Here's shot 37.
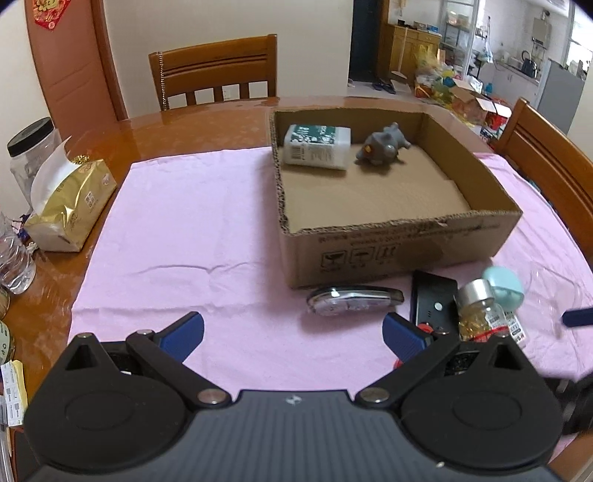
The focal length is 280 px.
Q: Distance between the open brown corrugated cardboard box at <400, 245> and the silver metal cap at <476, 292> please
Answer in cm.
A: 8.2 centimetres
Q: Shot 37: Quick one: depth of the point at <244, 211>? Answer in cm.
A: 31.4 centimetres
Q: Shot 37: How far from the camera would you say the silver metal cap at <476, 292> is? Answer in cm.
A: 19.8 centimetres
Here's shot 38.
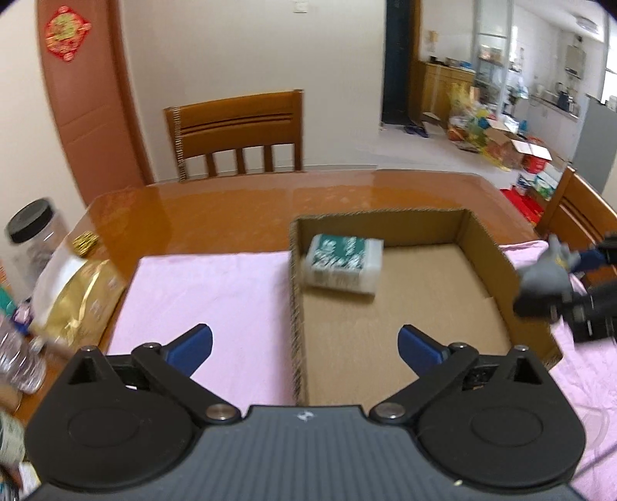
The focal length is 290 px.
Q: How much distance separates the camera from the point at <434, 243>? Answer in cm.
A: 38.9 centimetres
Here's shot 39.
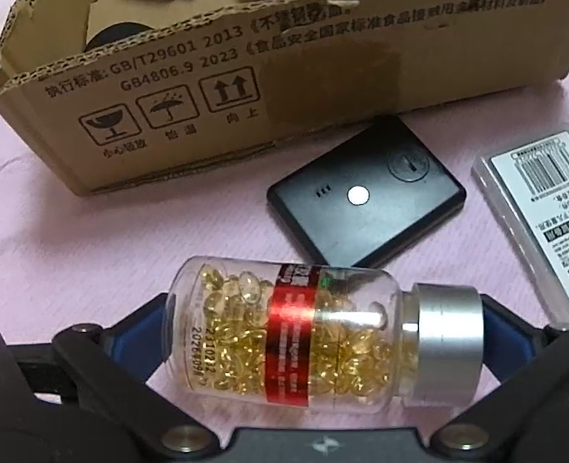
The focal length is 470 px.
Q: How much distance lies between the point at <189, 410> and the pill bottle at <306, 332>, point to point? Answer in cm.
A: 6.5 centimetres
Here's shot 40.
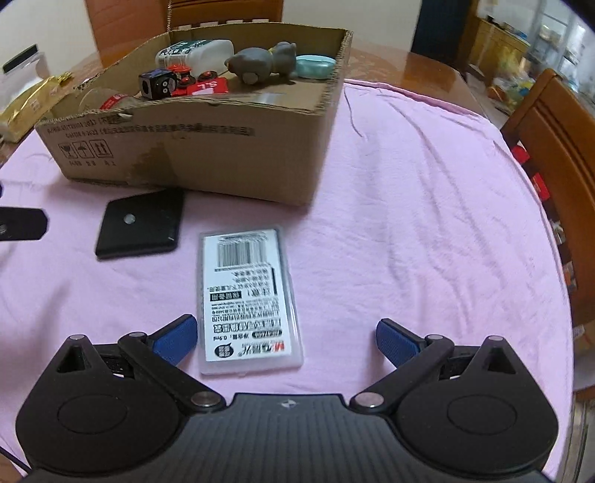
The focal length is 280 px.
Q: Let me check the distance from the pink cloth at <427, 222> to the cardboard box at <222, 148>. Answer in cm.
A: 15.0 centimetres
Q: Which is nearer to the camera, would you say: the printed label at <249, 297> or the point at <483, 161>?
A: the printed label at <249, 297>
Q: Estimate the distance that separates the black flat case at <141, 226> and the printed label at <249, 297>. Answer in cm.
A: 9.2 centimetres
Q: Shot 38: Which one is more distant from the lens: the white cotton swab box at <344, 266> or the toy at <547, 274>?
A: the white cotton swab box
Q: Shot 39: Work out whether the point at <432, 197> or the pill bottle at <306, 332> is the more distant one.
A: the point at <432, 197>
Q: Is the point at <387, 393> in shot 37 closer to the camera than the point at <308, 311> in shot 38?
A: yes
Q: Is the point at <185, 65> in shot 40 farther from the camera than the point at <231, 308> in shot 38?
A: no
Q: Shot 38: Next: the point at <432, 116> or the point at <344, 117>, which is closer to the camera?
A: the point at <344, 117>
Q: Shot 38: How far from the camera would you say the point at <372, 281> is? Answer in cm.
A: 30.5 centimetres
